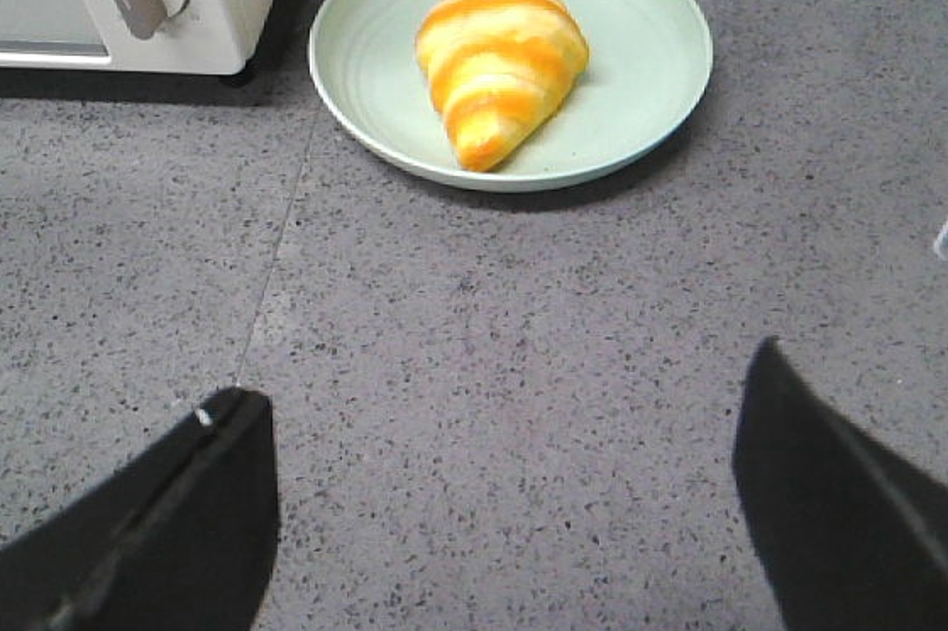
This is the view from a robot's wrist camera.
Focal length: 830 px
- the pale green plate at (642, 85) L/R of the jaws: right
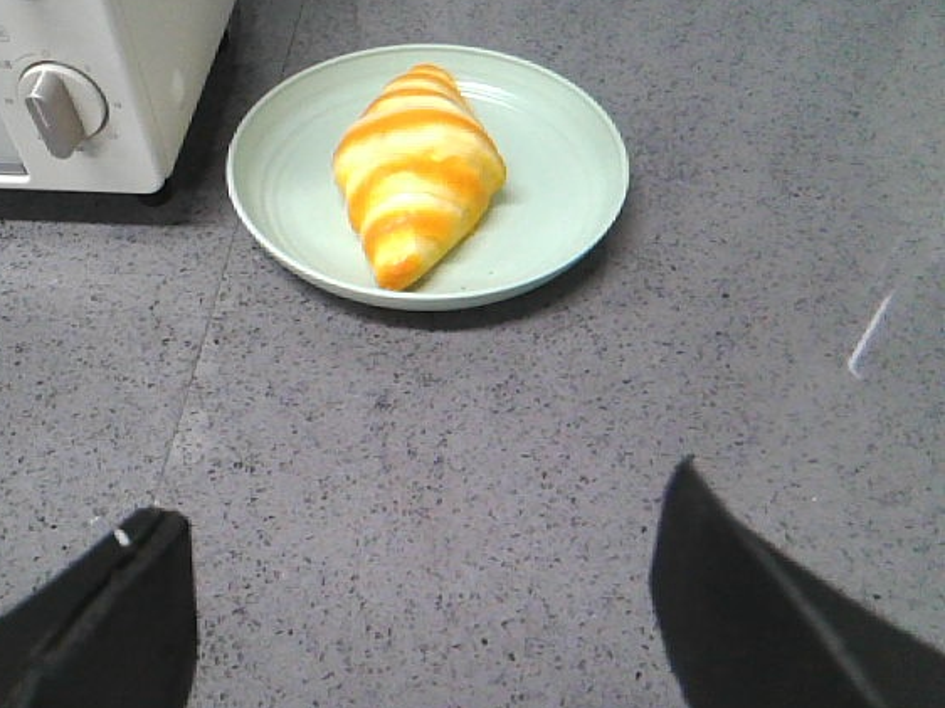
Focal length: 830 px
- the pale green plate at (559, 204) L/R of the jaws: right
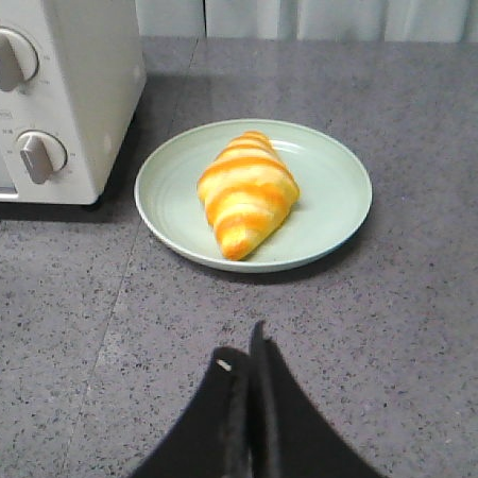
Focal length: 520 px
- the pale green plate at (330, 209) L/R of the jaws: right
